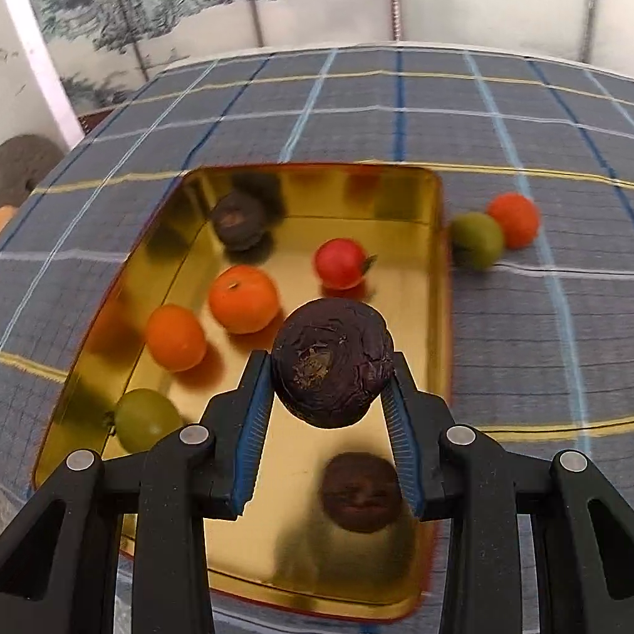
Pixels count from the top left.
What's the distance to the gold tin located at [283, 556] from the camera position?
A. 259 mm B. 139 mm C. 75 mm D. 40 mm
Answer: B
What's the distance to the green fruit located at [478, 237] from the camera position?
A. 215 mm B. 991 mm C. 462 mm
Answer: A
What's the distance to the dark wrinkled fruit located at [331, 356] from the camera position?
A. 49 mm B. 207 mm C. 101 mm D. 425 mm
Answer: C
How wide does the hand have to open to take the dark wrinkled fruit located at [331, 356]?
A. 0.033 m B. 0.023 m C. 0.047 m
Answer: A
